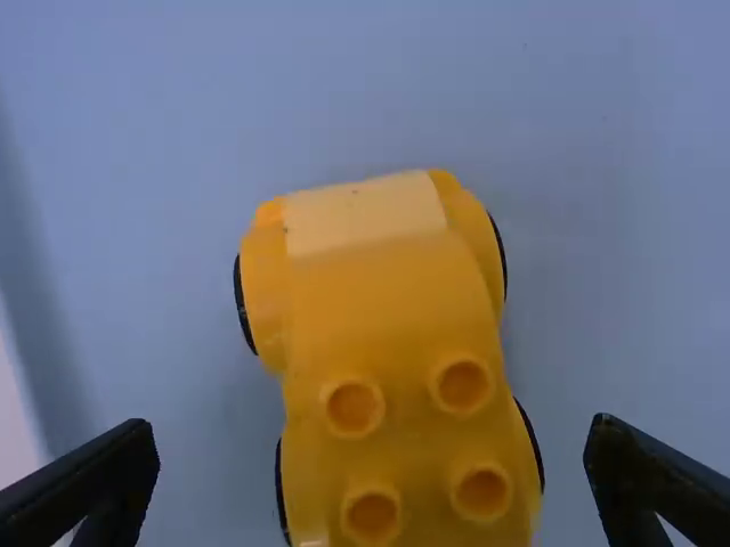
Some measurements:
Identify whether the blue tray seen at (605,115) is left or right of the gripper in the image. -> Right, I think.
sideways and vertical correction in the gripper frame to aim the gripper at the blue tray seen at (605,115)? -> Go 0.071 m right and 0.059 m up.
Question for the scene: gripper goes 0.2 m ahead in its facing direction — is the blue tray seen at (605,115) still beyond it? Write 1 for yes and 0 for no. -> 0
